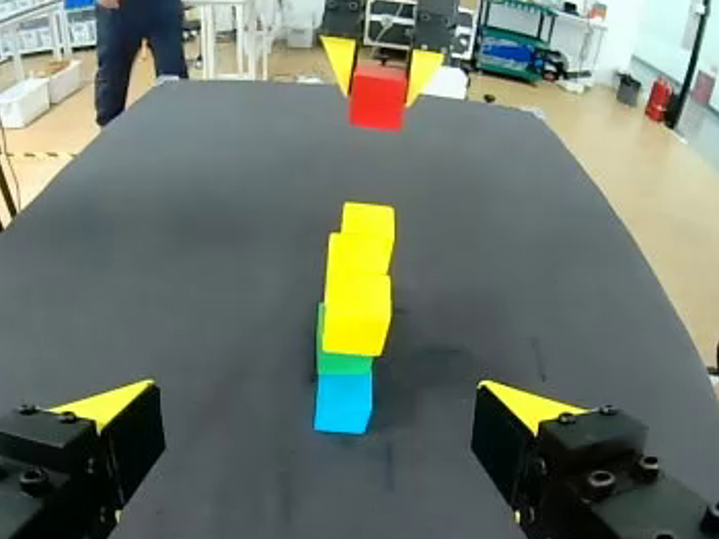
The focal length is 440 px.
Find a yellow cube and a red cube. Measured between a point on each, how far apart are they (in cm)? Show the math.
Yellow cube: pixel (358, 301), depth ≈ 20.4 cm
Red cube: pixel (376, 101), depth ≈ 24.3 cm
Gap in the image plane ≈ 10.9 cm
Depth gap = 24.3 − 20.4 = 3.9 cm
Distance = √(gap in the image plane² + depth gap²) = √(10.9² + 3.9²) = 11.6 cm
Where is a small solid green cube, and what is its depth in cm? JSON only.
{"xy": [327, 363], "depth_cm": 23.4}
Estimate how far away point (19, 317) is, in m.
0.276
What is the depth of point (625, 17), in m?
3.546
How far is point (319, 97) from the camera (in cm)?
66.0
